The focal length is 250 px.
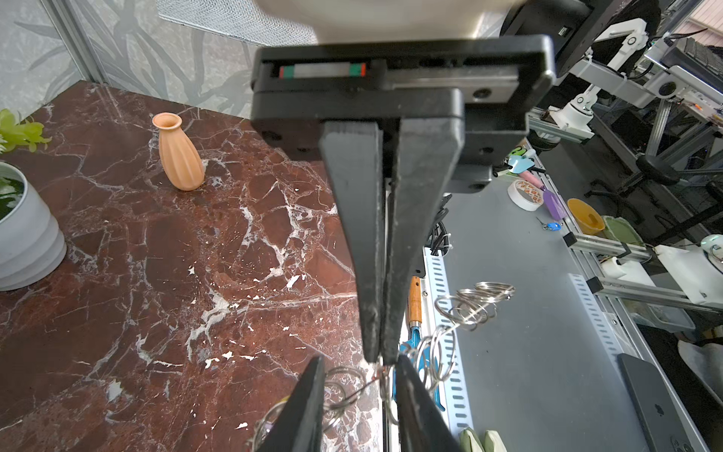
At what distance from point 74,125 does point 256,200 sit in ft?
1.291

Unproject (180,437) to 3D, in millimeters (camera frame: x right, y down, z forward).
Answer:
(-211, 233, 297)

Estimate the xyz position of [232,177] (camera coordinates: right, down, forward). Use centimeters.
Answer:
(-26.7, -9.2, 53.3)

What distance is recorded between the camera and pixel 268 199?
524mm

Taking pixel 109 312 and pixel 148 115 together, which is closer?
pixel 109 312

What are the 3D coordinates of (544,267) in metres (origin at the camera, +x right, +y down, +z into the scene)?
(0.434, 0.095, 0.598)

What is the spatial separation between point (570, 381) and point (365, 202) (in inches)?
23.25

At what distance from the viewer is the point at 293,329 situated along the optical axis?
0.393 m

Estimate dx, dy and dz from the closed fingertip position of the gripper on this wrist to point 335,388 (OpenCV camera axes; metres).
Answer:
(-0.034, 0.167, 0.268)

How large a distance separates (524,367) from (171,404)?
540 mm

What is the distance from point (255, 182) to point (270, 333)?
0.980ft

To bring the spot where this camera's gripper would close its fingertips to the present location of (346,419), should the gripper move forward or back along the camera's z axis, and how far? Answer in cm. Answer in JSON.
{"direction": "forward", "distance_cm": 25.1}

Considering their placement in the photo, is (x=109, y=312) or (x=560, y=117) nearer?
(x=109, y=312)

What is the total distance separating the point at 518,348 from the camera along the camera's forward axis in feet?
1.523

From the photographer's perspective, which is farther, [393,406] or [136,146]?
[136,146]

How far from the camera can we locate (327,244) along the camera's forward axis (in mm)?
496

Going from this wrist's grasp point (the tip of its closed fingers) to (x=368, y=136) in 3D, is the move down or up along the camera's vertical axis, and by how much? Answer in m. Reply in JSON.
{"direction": "up", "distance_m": 0.077}

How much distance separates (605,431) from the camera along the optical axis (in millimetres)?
418

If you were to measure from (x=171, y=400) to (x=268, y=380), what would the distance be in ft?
0.371

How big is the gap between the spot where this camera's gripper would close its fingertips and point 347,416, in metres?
0.319

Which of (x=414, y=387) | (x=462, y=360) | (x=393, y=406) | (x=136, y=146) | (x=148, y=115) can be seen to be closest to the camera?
(x=414, y=387)

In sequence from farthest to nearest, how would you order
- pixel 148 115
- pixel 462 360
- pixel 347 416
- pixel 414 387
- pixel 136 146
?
pixel 148 115 → pixel 136 146 → pixel 462 360 → pixel 347 416 → pixel 414 387

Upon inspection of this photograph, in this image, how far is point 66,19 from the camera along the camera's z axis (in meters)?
0.535

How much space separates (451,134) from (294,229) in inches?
17.76

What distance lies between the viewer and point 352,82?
8.3 cm

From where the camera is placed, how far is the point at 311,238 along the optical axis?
19.51 inches

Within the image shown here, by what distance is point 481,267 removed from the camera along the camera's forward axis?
1.819 ft
